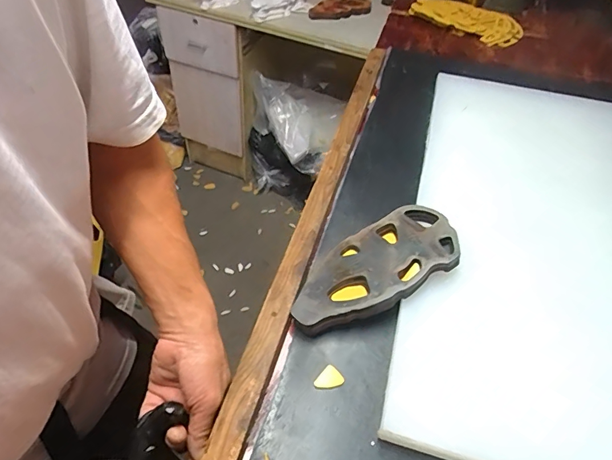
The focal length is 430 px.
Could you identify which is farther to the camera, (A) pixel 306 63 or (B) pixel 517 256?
(A) pixel 306 63

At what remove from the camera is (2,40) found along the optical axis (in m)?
0.23

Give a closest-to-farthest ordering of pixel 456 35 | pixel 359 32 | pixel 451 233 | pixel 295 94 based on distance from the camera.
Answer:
pixel 451 233 → pixel 456 35 → pixel 359 32 → pixel 295 94

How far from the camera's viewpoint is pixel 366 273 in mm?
506

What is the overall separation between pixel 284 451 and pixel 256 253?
133.9 cm

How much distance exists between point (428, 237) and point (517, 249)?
0.43 m

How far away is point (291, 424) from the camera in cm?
42.6

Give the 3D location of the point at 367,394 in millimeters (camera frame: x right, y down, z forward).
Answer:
(65, 172, 448)

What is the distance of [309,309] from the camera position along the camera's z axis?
484mm

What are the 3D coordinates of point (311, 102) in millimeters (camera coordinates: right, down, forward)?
(20, -471, 1579)

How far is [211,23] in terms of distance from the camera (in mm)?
1369

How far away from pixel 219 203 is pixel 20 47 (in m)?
1.63

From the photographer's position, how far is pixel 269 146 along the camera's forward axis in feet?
5.56

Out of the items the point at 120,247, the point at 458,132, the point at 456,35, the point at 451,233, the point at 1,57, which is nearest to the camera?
the point at 1,57

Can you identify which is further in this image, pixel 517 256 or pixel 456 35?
pixel 456 35

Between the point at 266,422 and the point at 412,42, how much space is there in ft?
3.00

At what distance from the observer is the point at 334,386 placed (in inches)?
17.85

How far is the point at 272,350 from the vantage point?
46.2 cm

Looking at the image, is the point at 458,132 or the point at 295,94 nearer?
the point at 458,132

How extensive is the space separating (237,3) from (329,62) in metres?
0.44

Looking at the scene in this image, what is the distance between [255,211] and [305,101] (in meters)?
0.51

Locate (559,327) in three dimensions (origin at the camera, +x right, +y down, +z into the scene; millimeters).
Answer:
(457, 175, 770)

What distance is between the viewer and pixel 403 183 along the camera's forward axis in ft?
2.19
